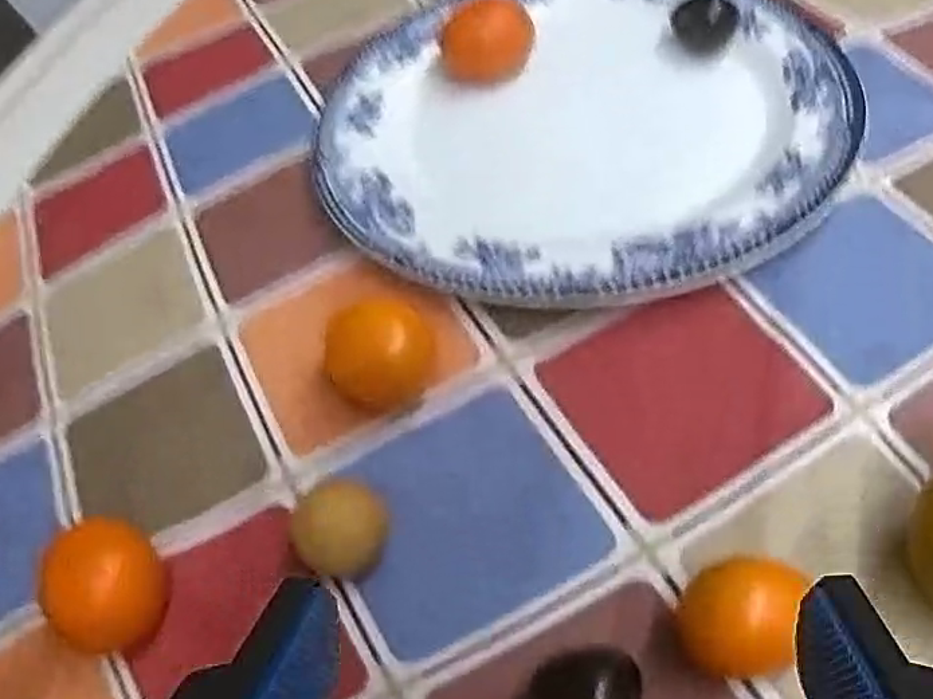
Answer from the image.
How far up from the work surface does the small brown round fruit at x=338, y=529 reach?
23 millimetres
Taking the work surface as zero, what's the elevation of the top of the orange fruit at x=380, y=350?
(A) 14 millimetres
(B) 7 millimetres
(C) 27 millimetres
(C)
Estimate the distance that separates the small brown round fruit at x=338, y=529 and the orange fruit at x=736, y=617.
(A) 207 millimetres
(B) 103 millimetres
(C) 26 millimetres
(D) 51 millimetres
(B)
